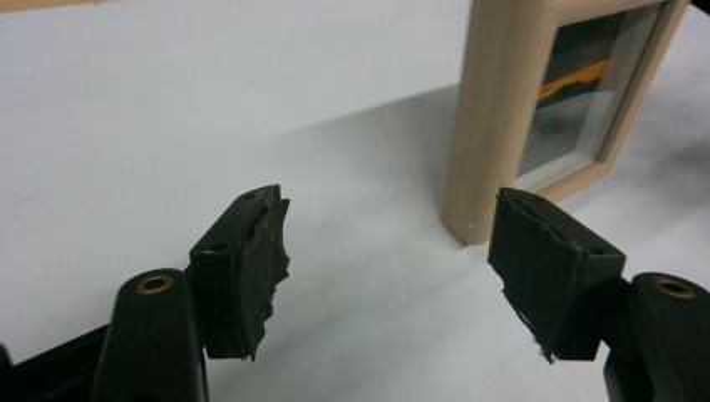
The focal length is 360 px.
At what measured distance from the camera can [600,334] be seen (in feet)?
0.242

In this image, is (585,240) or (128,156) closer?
(585,240)

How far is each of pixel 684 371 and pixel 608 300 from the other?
23 mm

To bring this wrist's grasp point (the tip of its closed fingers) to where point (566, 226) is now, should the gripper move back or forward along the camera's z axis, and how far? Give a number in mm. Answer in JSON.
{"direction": "back", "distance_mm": 33}

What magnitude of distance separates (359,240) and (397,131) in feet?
0.281

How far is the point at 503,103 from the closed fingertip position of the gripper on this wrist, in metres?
0.076

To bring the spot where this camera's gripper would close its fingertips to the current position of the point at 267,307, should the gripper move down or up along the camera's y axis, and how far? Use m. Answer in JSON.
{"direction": "down", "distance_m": 0.024}

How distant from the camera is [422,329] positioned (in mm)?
172

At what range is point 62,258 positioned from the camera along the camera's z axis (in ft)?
0.531

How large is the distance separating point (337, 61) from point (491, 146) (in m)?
0.153

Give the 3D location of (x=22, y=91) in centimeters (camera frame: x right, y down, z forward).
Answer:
(-19.1, -6.3, 20.7)

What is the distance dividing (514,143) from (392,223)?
75mm

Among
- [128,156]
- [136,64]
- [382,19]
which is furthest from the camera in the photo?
[382,19]

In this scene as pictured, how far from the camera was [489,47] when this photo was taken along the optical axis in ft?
0.465

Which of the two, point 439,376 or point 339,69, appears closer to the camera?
point 439,376

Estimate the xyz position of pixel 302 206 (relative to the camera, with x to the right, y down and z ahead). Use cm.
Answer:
(-2.9, 0.3, 19.7)

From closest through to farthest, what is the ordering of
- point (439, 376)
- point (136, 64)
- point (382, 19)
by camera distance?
point (439, 376) < point (136, 64) < point (382, 19)

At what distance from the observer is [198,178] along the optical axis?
0.643 ft

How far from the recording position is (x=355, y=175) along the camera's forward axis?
8.45 inches

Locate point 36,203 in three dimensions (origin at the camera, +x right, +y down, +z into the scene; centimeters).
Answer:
(-15.4, 0.1, 17.3)

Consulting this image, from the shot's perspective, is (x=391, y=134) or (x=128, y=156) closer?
(x=128, y=156)

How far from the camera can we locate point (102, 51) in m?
0.234

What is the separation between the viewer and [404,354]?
0.164 metres

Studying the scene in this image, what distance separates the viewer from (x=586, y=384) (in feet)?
0.559

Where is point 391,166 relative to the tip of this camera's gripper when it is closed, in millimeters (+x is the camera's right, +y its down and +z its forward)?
(12, -23, 111)

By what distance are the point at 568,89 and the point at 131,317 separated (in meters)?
0.203
